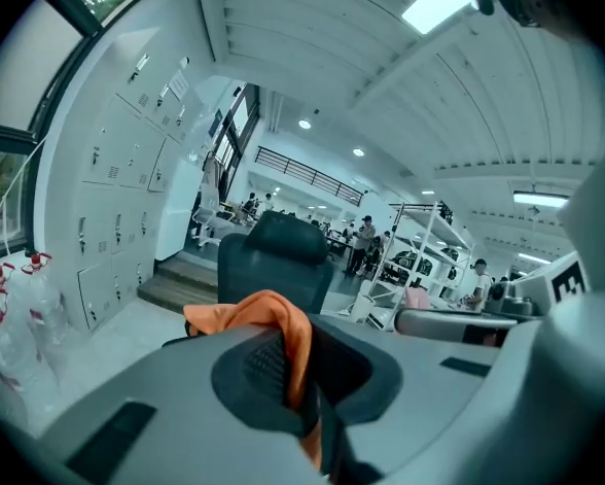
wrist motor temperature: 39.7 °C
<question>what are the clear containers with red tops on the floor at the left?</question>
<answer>They look like large plastic water bottles.</answer>
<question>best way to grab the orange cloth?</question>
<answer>Pinch a loose fold and lift slowly</answer>
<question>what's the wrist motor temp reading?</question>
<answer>39.7 °C</answer>
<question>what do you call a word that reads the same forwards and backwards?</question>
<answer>It's called a palindrome.</answer>
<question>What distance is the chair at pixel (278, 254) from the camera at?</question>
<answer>Somewhere near 0.64m.</answer>
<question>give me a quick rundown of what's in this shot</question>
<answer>A fisheye view of a busy white-walled workspace with lockers along the left, an orange cloth up close, an office chair behind it, and people and shelving further back.</answer>
